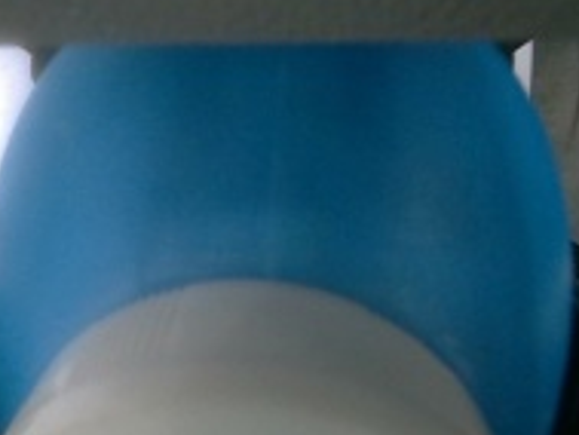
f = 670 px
> How far off is the surface at x=228, y=99 from the surface at x=166, y=264?
~1.8 centimetres
> Depth estimate for the surface at x=117, y=179, please.
~6.7 centimetres
> What's the z-distance of the surface at x=445, y=356 from the camera?
~6.6 centimetres
> Depth to the surface at x=540, y=421, please.
~7.3 centimetres
